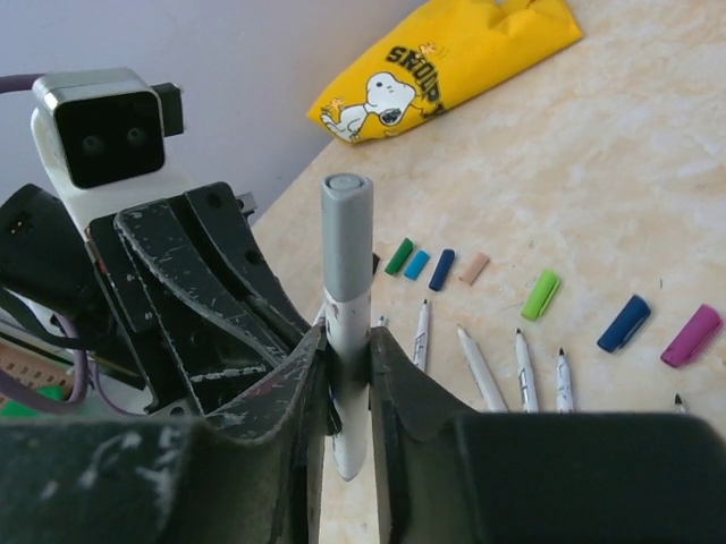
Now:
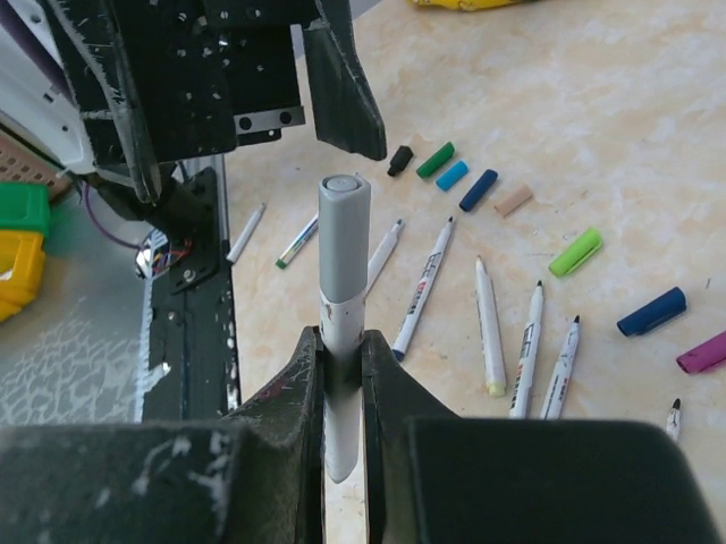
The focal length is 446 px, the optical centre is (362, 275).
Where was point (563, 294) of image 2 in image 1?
[542, 334]
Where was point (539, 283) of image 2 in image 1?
[518, 331]
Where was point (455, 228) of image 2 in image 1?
[432, 308]
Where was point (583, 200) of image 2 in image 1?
[532, 249]
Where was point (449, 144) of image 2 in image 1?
[407, 239]
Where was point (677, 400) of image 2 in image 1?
[677, 396]
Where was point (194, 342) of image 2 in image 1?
hidden
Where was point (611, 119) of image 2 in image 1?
[533, 179]
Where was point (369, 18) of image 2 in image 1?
[317, 164]
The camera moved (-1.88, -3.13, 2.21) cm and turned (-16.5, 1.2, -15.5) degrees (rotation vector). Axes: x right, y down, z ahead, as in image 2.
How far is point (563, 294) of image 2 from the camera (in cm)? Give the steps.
Match in image 1: (542, 334)
Lens distortion: small
Corrected for the turn = (542, 334) rotated by (16.5, -1.2, 15.5) degrees = (525, 250)
Parallax in y = 250 - 294 = -44 px
Pixels from centre = 250 - 275 = -25 px
Depth = (focal length * move down - pixels from centre * move ahead) / parallax = (446 * (-3.13) - (-25) * 2.21) / (-44) = (-1395.98 - (-55.25)) / (-44) = -1340.73 / (-44) = 30.5 cm
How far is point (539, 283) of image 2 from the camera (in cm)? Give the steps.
Match in image 1: (518, 331)
Lens distortion: small
Corrected for the turn = (518, 331) rotated by (16.5, -1.2, 15.5) degrees = (503, 241)
Parallax in y = 241 - 283 = -42 px
Pixels from centre = 241 - 275 = -34 px
Depth = (focal length * move down - pixels from centre * move ahead) / parallax = (446 * (-3.13) - (-34) * 2.21) / (-42) = (-1395.98 - (-75.14)) / (-42) = -1320.84 / (-42) = 31.4 cm
